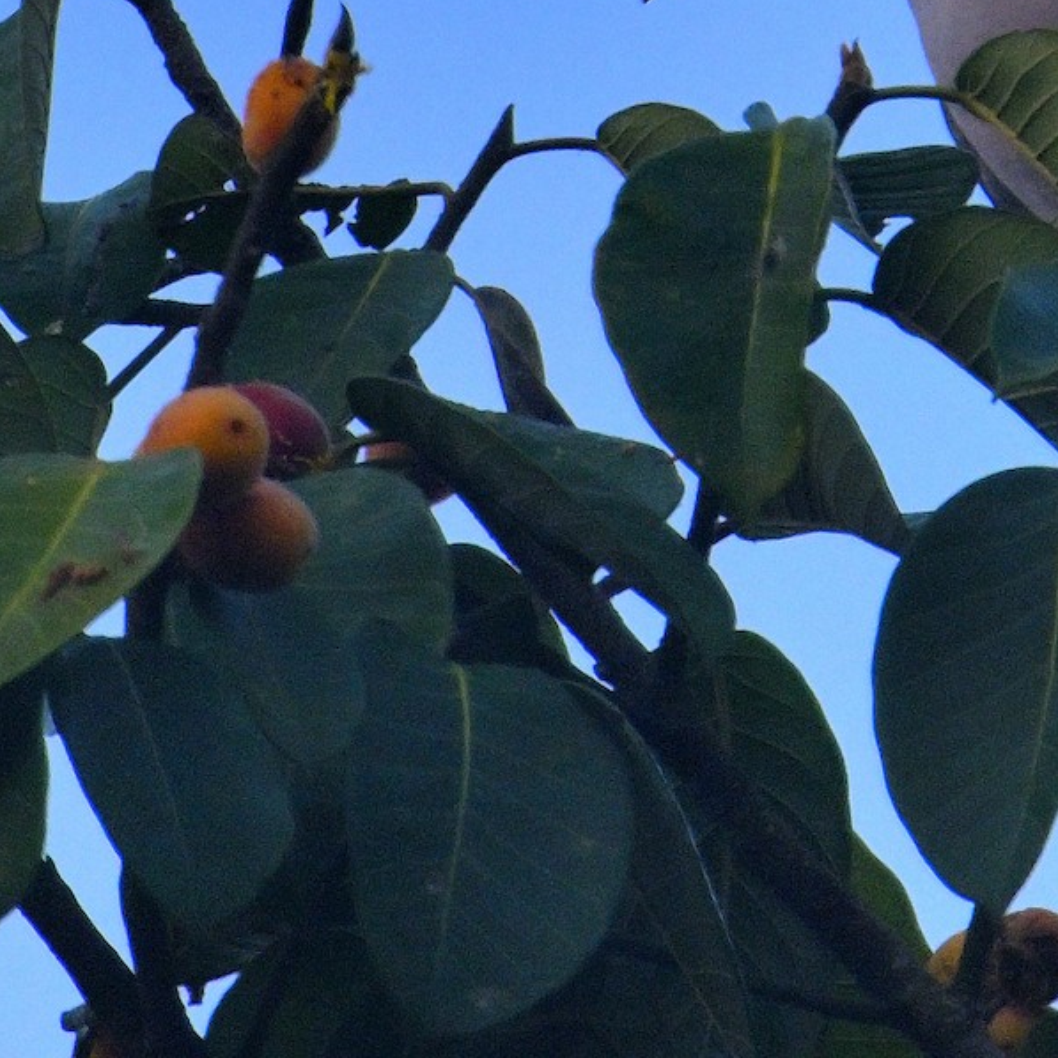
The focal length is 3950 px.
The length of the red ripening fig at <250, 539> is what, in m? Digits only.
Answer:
0.037
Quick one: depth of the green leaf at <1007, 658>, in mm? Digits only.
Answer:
1104
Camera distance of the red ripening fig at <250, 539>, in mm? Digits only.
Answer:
1048
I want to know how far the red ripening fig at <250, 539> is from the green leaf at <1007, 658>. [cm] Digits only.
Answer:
21.3
